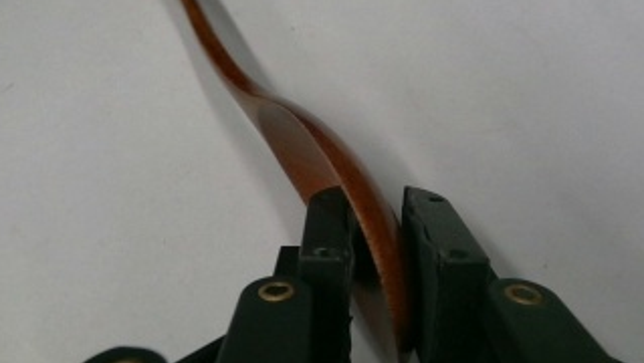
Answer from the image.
[INFO] depth reading for the surface at column 37, row 331 (centimeters): 12
[INFO] camera range to the surface at column 73, row 234 (centimeters): 13
[INFO] the surface at column 130, row 279 distance from lens (centimeters): 12
[INFO] the surface at column 21, row 204 → the surface at column 540, row 95 length (centimeters): 16
[INFO] the surface at column 616, row 160 range from camera (centimeters): 11
[INFO] the surface at column 461, row 188 depth estimate (centimeters): 11
[INFO] depth order the surface at column 540, row 95 vs the surface at column 21, row 204 - farther: surface at column 21, row 204
